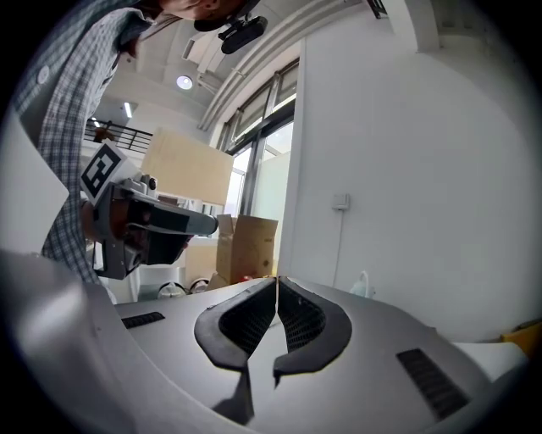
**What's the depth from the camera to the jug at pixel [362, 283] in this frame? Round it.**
12 inches

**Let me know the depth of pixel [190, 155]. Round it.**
45 inches

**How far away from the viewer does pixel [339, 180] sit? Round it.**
25 inches

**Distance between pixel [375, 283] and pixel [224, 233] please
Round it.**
34 inches

